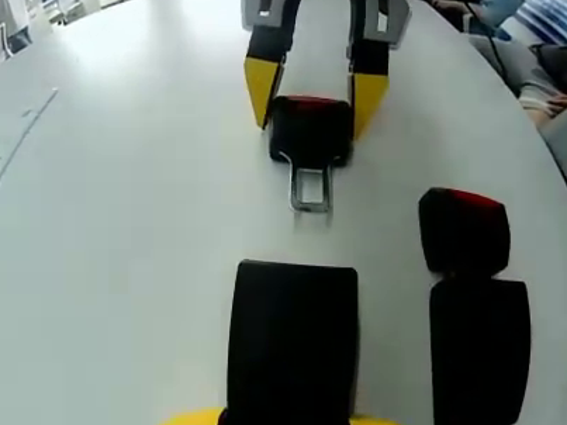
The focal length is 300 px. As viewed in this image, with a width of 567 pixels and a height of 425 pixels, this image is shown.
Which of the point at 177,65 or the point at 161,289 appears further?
the point at 177,65

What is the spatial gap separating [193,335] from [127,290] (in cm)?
4.6

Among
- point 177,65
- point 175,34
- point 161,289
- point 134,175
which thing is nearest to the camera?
point 161,289

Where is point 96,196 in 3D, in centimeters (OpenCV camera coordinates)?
(-12.6, -1.7, 17.5)

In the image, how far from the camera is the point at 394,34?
0.495 feet

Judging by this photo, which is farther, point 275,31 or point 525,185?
point 525,185

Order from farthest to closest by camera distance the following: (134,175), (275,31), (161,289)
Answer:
(134,175) → (275,31) → (161,289)

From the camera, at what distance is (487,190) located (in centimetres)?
18.5

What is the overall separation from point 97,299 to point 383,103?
24.7 centimetres

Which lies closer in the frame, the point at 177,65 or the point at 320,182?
the point at 320,182

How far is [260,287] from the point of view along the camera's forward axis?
4.47 inches

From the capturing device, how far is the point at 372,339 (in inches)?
5.08

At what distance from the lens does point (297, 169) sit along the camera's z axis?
0.586ft

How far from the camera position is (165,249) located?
154 mm

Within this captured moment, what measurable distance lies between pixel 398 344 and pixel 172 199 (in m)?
0.150

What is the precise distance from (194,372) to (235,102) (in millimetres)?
192

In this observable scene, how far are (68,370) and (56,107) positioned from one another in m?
0.281

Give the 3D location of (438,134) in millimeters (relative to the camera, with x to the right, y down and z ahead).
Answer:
(122, -68, 212)

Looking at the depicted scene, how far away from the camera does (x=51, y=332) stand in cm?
12.4

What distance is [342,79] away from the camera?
0.245 meters

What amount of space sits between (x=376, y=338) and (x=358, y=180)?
3.73 inches

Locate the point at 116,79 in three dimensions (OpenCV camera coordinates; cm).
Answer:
(-17.4, -15.2, 26.1)

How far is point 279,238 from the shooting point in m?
0.158
